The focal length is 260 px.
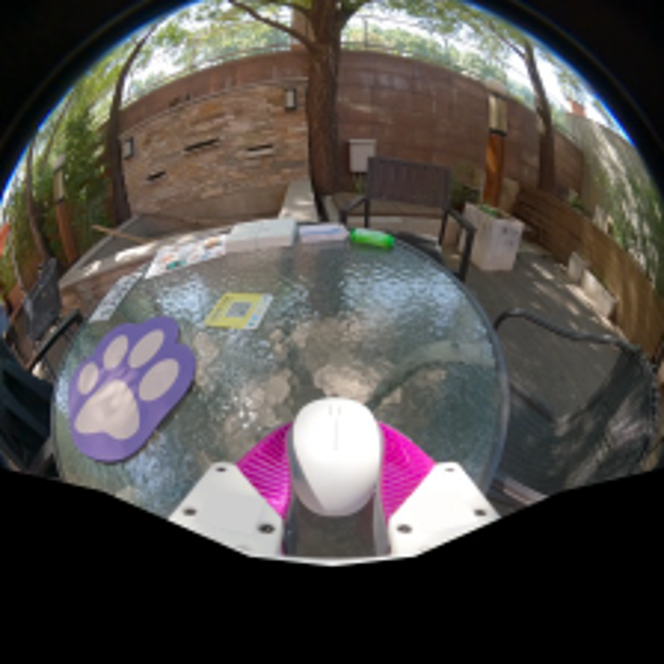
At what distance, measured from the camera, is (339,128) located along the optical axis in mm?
2464

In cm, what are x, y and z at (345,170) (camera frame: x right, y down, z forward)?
(16.7, -206.1, 286.9)

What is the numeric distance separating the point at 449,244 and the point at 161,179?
142.58 inches

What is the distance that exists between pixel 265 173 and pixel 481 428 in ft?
10.71

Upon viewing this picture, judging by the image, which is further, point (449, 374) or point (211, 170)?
point (211, 170)

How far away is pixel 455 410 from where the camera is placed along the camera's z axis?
24.7cm

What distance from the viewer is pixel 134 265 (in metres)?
1.33

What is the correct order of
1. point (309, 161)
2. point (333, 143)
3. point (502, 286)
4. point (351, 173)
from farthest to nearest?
point (351, 173) → point (309, 161) → point (333, 143) → point (502, 286)

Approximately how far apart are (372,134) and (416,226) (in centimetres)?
157.3

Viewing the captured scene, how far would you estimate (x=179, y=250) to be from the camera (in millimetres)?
577

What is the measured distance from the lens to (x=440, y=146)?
2.64 meters

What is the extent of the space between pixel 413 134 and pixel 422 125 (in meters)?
0.21

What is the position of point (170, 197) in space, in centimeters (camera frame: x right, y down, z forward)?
(-213.8, -177.0, 256.9)

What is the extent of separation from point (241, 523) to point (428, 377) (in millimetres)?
255

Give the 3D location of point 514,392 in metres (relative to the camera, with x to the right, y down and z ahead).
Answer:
(0.561, 0.190, 0.636)

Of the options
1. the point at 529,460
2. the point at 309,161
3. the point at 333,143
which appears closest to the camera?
the point at 529,460

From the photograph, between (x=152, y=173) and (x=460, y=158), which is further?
(x=460, y=158)

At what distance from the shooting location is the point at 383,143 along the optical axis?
2.65m

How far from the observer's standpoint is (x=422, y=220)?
2.19 m

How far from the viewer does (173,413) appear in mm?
241

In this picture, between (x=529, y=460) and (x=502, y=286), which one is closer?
(x=529, y=460)

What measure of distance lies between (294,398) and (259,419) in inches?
1.73

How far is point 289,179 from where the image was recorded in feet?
8.90
